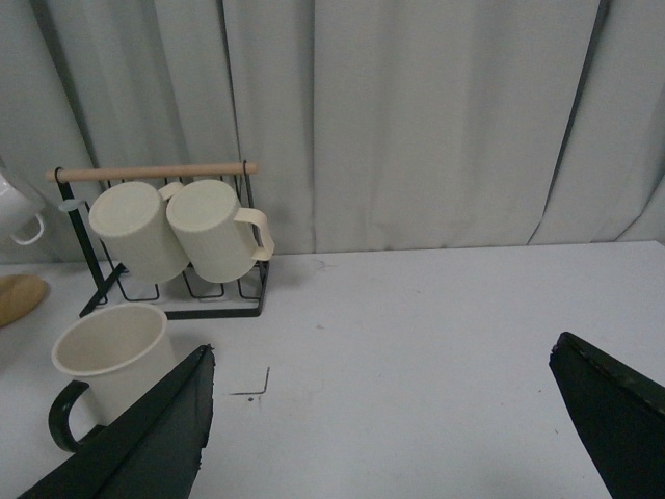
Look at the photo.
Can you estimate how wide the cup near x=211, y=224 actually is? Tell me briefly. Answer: Measured across, the cup near x=211, y=224 comes to 8.7 cm.
